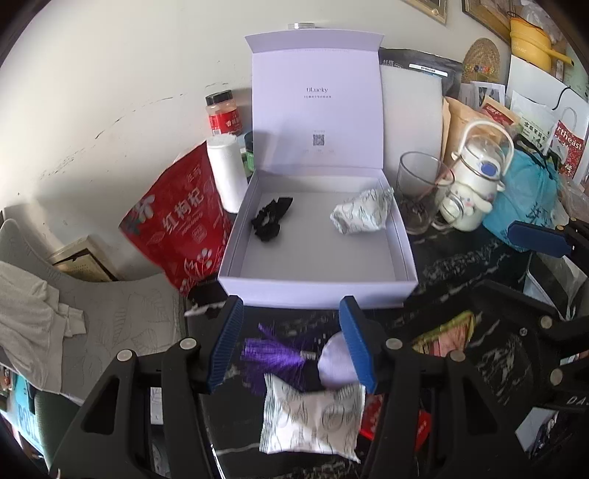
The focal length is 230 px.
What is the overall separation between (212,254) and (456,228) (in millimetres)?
410

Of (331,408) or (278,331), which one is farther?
(278,331)

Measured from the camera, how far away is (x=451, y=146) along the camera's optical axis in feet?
1.067

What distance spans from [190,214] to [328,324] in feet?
0.703

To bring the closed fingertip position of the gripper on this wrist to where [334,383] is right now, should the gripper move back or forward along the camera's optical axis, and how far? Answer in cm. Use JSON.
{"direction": "forward", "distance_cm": 4.9}

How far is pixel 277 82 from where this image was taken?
32.4 cm

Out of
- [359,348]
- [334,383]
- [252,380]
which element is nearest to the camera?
[359,348]

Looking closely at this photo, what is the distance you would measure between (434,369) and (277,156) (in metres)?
0.372

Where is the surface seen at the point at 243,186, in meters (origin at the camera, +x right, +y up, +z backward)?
(-0.080, 0.087, -0.366)

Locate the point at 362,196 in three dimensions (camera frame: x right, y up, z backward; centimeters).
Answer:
(10.0, 5.9, -30.5)

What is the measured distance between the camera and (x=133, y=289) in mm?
621

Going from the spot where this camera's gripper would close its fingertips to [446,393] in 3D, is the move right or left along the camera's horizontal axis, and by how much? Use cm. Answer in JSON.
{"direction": "right", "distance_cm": 5.1}

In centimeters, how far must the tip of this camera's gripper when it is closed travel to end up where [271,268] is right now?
18.2

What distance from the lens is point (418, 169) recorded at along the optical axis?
1.005 ft

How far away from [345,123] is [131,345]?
77.5 cm

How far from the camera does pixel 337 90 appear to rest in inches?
12.53

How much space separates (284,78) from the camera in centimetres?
32.0

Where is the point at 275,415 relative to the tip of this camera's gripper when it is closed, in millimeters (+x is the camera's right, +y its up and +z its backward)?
(-14, -126, -28)

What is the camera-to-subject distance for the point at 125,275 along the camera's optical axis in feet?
2.312

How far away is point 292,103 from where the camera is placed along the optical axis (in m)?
0.335

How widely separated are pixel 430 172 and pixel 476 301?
0.213 metres

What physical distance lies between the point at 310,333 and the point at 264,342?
56 mm

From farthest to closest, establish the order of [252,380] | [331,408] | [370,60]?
[370,60] → [252,380] → [331,408]

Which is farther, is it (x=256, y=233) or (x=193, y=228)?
(x=256, y=233)

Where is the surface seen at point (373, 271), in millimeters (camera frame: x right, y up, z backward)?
(112, -45, -293)

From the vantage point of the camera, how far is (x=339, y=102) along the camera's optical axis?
0.325 metres

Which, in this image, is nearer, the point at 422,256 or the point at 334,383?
the point at 334,383
